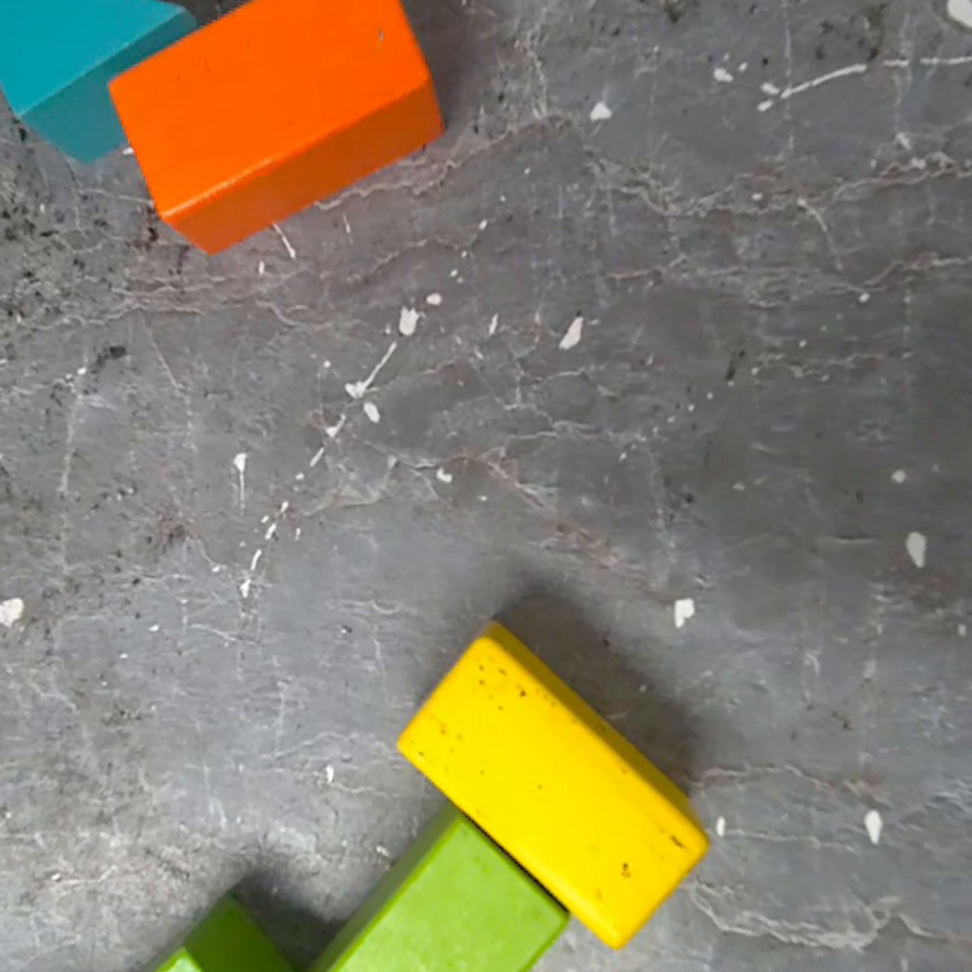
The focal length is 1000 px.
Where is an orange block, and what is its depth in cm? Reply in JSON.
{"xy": [283, 101], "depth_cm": 19.5}
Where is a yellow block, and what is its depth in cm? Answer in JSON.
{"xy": [560, 789], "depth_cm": 19.6}
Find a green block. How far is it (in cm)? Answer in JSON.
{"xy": [451, 932], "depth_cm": 19.8}
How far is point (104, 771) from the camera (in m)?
0.235
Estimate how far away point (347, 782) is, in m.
0.229
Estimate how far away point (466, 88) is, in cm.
22.1
